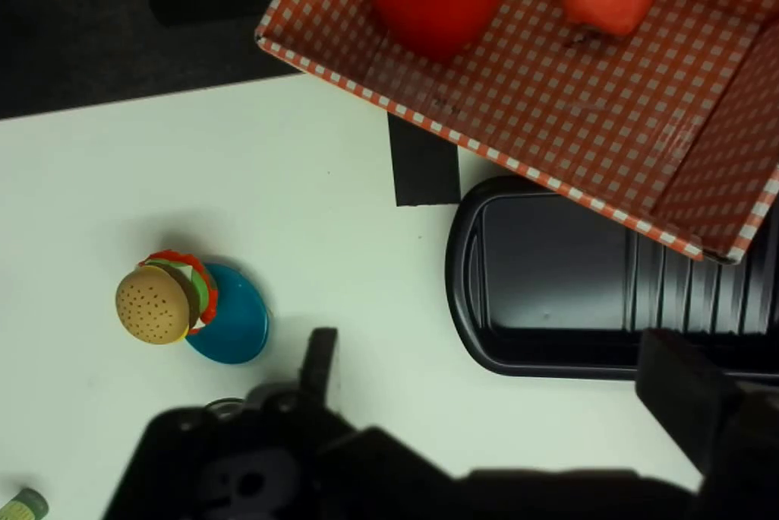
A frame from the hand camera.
Planning a pinch grasp: is the toy burger narrower than the 0.05 m finger gap?

Nope.

Camera distance of the toy burger, in metres? Reply in plain English.

It's 0.439 m away.

